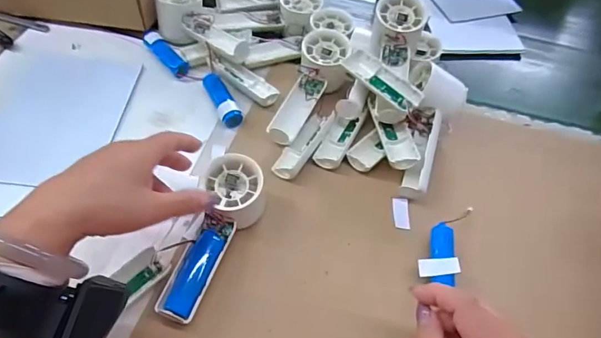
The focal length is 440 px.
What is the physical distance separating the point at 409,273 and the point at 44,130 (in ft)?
1.33

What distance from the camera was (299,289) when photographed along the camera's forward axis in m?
0.39

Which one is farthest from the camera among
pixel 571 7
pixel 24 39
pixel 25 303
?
pixel 571 7

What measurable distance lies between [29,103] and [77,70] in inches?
2.77

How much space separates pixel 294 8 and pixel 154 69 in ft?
0.66

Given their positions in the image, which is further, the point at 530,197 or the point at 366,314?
the point at 530,197

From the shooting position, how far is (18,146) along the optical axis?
45.2cm

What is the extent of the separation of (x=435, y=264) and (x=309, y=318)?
4.83 inches

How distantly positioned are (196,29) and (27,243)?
36.2cm

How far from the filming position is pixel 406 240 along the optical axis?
42.5 centimetres

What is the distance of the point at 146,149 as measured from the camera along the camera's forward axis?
0.33 metres

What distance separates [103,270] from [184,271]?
3.52 inches

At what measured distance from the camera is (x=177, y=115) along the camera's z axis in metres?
0.52

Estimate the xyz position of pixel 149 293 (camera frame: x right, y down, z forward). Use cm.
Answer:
(-13.2, 10.9, 38.1)

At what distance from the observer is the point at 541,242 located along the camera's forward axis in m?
0.46

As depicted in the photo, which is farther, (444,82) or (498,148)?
(498,148)

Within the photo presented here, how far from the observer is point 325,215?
439mm

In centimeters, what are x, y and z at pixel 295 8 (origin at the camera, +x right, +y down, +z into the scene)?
(-0.7, -21.4, 58.9)

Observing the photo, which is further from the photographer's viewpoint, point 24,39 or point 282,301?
point 24,39

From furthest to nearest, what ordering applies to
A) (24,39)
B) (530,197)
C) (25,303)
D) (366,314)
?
(24,39), (530,197), (366,314), (25,303)

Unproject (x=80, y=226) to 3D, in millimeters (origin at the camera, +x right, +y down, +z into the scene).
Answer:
(-143, 38, 284)

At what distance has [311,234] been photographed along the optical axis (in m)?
0.43

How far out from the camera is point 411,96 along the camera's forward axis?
45.5 cm
